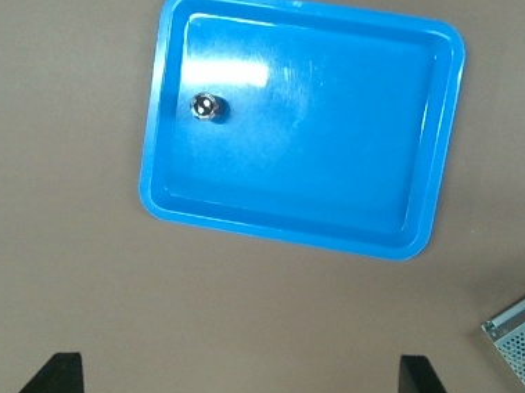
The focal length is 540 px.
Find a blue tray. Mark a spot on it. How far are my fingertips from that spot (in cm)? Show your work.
Where the fingertips would meet: pixel (240, 385), depth ≈ 16.4 cm
Blue tray: pixel (320, 148), depth ≈ 62.1 cm
Ahead = object depth − fingertip depth = 62.1 − 16.4 = 45.7 cm
Right of the fingertips ≈ 6.4 cm
Down from the fingertips ≈ -10.2 cm
Distance = √(ahead² + right² + down²) = √(45.7² + 6.4² + (-10.2)²) = 47.3 cm
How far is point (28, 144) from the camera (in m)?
0.646
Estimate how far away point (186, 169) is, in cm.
63.5
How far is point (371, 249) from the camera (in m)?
0.605
